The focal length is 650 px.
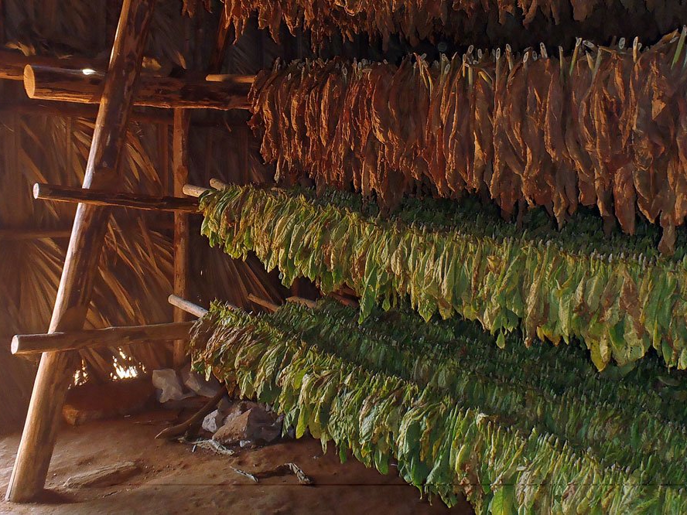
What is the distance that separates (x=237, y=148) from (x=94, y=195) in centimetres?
219

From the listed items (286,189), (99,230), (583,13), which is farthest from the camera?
(99,230)

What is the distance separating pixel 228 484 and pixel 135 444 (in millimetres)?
966

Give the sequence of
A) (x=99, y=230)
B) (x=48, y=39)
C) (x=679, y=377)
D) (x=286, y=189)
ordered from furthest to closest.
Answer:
(x=48, y=39) > (x=99, y=230) > (x=286, y=189) > (x=679, y=377)

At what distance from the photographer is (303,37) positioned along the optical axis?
5.32 m

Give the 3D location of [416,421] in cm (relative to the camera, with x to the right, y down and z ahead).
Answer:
(25, 57, 225)

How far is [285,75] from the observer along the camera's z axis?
9.41 ft

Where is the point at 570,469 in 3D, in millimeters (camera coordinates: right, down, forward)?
(647, 605, 1846)

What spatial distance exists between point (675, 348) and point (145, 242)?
4.37 metres

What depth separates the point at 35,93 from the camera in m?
3.14

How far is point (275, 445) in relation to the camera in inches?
178

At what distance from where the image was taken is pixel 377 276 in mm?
2281

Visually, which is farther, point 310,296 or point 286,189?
point 310,296

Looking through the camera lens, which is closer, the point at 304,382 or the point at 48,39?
the point at 304,382

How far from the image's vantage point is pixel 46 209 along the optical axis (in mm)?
4822

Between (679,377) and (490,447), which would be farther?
(679,377)

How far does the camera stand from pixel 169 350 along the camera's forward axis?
5.44 meters

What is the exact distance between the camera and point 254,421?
181 inches

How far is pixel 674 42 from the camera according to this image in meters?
1.50

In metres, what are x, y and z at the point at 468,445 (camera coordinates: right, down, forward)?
(0.41, 0.61, 2.10)

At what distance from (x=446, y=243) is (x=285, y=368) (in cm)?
116

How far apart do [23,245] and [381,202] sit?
3355 mm

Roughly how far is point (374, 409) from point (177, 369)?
3365 millimetres
